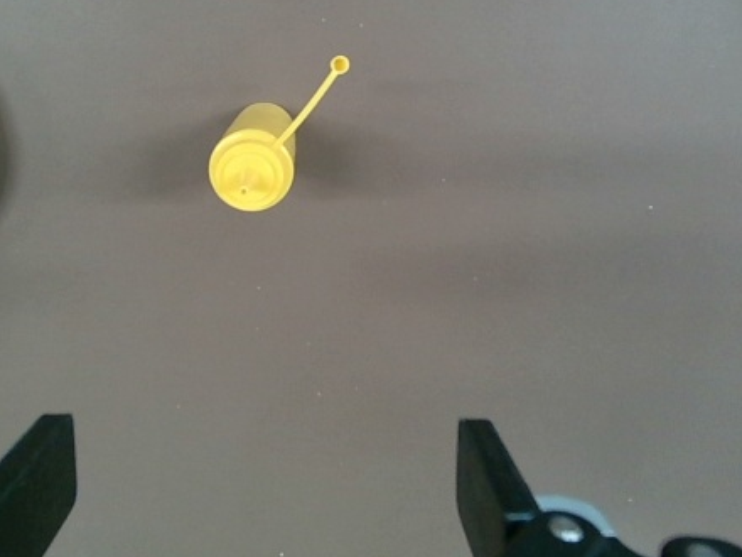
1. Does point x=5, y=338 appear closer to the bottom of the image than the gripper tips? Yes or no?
No.
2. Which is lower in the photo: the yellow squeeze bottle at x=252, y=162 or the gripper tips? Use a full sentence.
In the photo, the gripper tips appear lower than the yellow squeeze bottle at x=252, y=162.
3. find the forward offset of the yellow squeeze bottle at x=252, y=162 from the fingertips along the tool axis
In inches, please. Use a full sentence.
Looking down the gripper's axis, the fingertips are behind the yellow squeeze bottle at x=252, y=162 by 7.9 inches.
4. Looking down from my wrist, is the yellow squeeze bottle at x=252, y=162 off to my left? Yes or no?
Yes.
